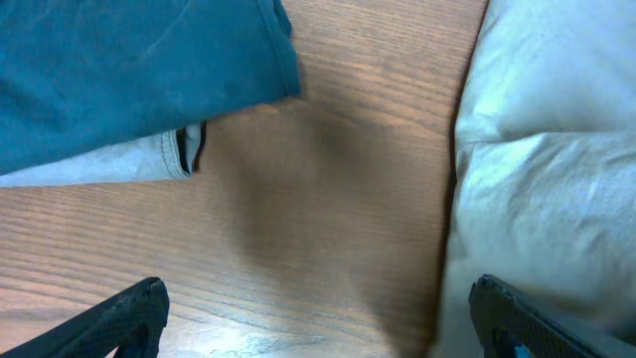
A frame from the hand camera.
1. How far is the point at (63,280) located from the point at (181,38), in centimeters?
Roughly 19.8 cm.
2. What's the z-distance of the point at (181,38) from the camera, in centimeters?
It's 22.3 cm away.
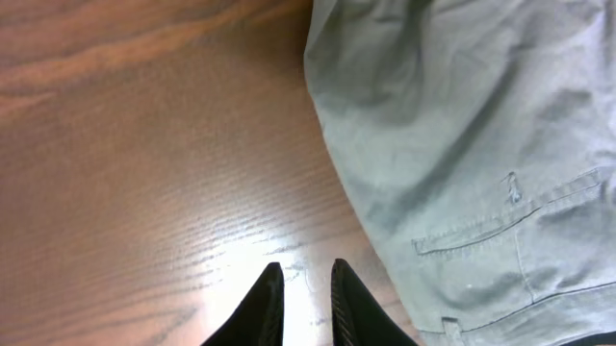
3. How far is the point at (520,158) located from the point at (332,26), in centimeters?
Roughly 14.8 cm.
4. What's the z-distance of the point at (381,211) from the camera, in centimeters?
It's 21.8 cm away.
